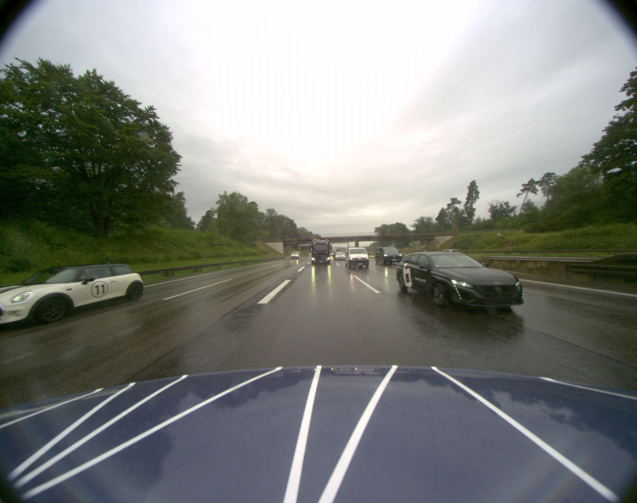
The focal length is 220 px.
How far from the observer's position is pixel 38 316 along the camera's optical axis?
5.33m

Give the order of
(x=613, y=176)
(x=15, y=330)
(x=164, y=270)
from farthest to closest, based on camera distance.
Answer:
1. (x=613, y=176)
2. (x=164, y=270)
3. (x=15, y=330)

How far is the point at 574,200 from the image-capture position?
4327 centimetres

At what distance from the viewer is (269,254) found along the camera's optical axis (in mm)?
56386

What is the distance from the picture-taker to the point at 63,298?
5.79 meters

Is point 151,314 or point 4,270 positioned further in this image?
point 4,270

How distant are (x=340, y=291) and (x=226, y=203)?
45.0 meters

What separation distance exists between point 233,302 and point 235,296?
106cm

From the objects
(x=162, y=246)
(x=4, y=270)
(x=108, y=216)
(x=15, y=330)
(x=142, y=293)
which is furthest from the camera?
(x=162, y=246)

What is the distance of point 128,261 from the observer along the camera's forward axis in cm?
1670

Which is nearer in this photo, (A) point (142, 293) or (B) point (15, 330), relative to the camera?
(B) point (15, 330)

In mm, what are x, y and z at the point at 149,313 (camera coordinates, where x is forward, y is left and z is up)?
(6651, 5072, -1776)

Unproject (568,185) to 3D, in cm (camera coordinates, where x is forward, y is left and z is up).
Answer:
(4409, -4898, 1356)

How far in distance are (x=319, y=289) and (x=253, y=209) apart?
5012 cm

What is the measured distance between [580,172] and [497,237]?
17.6 metres

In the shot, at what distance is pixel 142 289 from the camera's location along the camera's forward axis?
27.2 feet

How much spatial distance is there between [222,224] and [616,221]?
6865 centimetres

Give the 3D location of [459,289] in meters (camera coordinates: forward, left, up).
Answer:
(5.52, -3.46, -0.87)

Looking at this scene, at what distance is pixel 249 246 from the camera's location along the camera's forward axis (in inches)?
1988

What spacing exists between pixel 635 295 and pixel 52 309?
13.9m

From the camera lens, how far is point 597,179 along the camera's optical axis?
41.1 metres

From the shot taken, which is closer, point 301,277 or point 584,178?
point 301,277

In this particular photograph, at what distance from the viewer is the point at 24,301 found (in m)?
5.32
